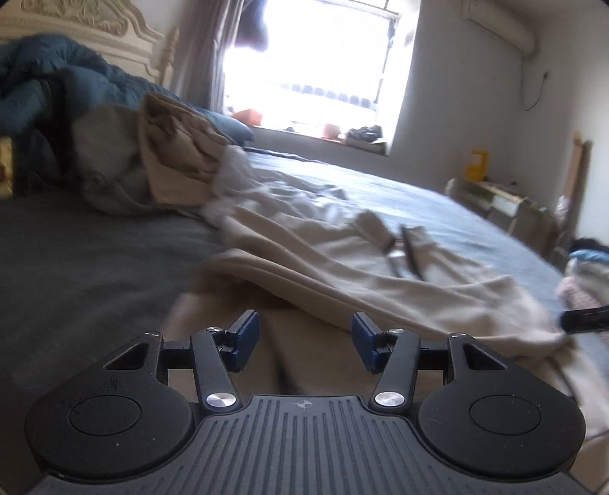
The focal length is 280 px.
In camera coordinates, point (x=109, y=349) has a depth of 16.4 cm.
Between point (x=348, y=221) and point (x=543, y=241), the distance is 183.0 cm.
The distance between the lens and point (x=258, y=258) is 24.1 cm.
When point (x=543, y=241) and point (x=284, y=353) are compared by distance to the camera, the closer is point (x=284, y=353).
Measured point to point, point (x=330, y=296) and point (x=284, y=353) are 5.9 cm apart.
